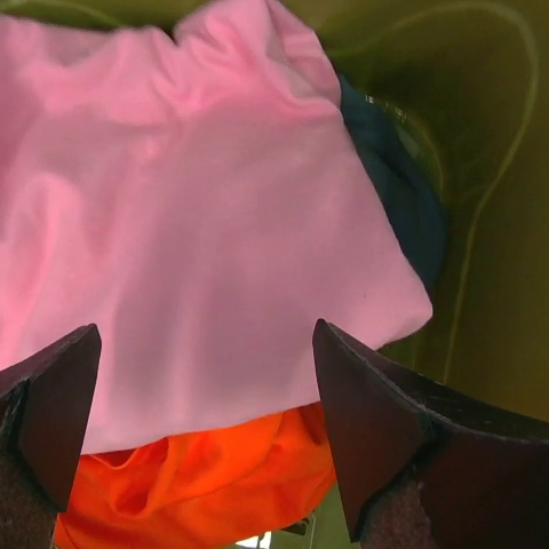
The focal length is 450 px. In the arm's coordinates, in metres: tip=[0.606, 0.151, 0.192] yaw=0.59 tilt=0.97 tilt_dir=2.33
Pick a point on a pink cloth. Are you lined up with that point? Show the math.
Pink cloth: pixel (142, 183)
Spot straight below the gripper: (217, 329)
Offset right in the picture: about -0.037 m
Offset up in the picture: about 0.063 m
Picture right, in the arm's axes = (cos(yaw), sin(yaw)) = (cos(0.59), sin(0.59)) = (0.831, 0.556)
Picture up, in the arm's axes = (-sin(yaw), cos(yaw)) = (-0.556, 0.831)
Move = offset right * picture right + offset up * picture up = -0.037 * (0.831, 0.556) + 0.063 * (-0.556, 0.831) = (-0.066, 0.032) m
New position = tip + move = (0.606, 0.151) + (-0.066, 0.032) = (0.540, 0.183) m
Length of the move = sqrt((-0.066)^2 + 0.032^2) = 0.073 m
Lined up (within 0.02 m)? 0.073 >= 0.02, so no
